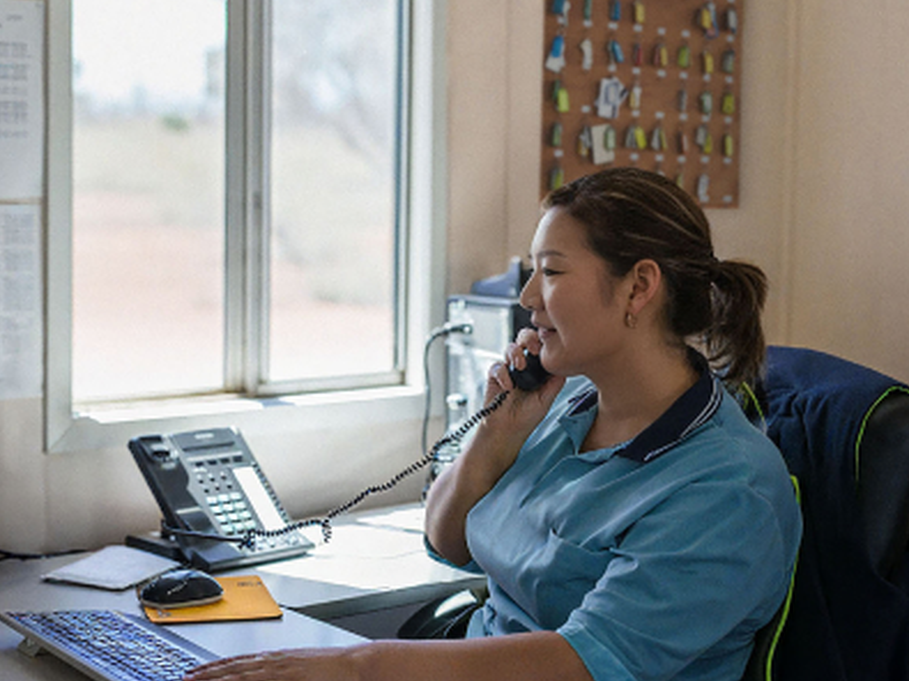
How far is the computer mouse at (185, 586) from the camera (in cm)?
188.5
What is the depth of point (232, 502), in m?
2.291
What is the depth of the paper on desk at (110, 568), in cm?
211.7
